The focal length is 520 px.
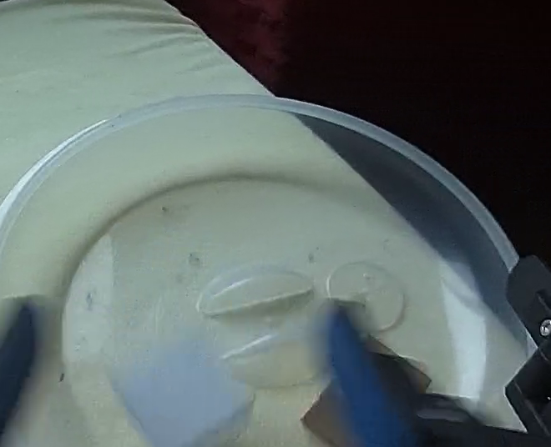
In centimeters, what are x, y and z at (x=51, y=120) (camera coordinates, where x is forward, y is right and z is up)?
(26.2, -12.4, 5.7)

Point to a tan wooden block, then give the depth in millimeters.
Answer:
(325, 420), 177 millimeters

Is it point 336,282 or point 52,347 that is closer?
point 52,347

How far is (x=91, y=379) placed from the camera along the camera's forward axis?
0.573ft

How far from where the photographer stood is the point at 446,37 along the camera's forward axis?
18.98 inches

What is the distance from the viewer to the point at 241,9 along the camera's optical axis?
16.16 inches

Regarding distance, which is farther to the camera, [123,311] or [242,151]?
[242,151]

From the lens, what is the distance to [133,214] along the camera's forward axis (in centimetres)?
23.1

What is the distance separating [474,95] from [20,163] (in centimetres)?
54.2

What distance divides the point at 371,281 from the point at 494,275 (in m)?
0.059

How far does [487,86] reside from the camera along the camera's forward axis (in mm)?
601

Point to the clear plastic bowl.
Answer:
(29, 214)

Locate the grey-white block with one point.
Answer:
[183, 402]

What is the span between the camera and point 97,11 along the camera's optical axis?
35.4 centimetres

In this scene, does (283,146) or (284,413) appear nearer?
(284,413)

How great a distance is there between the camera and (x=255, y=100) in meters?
0.271

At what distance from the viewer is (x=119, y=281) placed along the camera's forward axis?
20.7cm

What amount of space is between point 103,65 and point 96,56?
0.47 inches

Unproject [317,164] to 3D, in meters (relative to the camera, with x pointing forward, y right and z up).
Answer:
(0.281, 0.024, 0.032)

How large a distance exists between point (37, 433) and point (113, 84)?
216 millimetres
